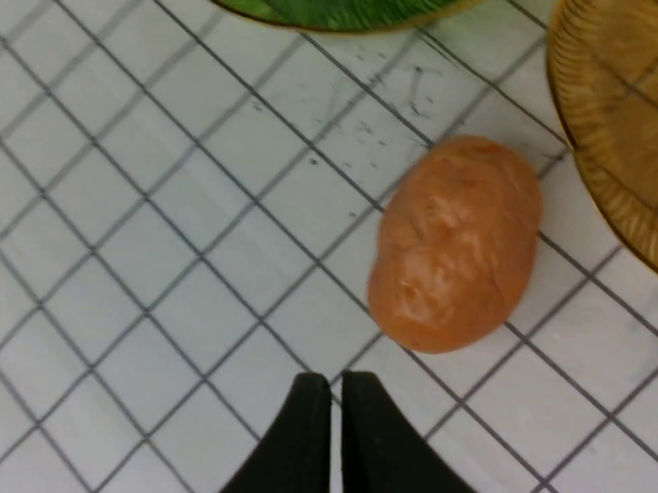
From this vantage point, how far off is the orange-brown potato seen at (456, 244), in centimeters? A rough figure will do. Around 24 cm.
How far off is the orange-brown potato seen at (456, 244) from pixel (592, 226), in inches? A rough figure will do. I get 3 in.
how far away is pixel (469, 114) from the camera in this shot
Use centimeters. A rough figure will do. About 31 cm from the camera.
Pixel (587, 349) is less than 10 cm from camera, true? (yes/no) no
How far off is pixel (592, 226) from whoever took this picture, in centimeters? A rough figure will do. Approximately 29 cm.
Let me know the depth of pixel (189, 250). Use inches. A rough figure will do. 13 in or so.
